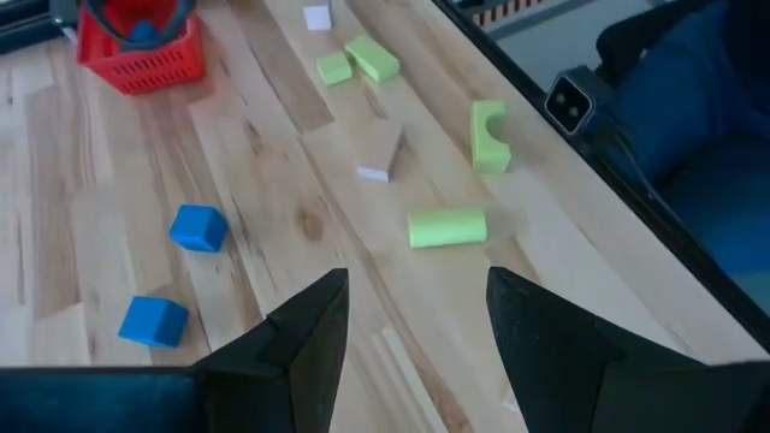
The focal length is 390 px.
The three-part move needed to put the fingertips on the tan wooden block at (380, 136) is 0.7 in to the left, 0.1 in up and 11.0 in forward.
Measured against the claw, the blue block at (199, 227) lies left.
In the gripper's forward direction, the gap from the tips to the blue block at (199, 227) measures 7.7 in.
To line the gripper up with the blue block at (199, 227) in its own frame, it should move 6.4 in to the left and 2.3 in down.
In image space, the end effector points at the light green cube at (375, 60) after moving up.
